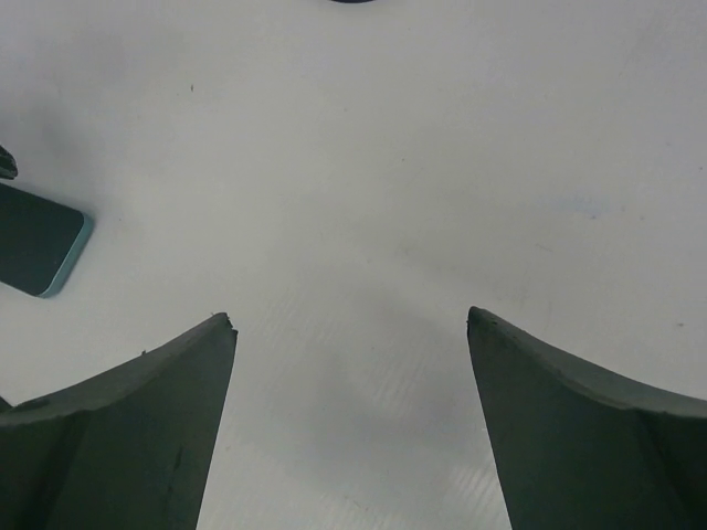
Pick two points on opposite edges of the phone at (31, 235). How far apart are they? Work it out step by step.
Actual span ≈ 6.9 cm
Opposite edges: (9, 284), (48, 200)
Span in the image = √((48 - 9)² + (284 - 200)²) = 93 px
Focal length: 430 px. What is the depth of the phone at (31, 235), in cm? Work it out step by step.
Distance from the camera = focal length · actual span / span in the image = 430 · 6.9 / 93 = 31.9 cm
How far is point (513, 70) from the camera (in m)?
0.306
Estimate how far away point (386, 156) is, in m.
0.304
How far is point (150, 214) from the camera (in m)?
0.324
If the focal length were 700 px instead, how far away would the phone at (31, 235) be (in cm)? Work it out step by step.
Distance from the camera = focal length · actual span / span in the image = 700 · 6.9 / 93 = 51.9 cm
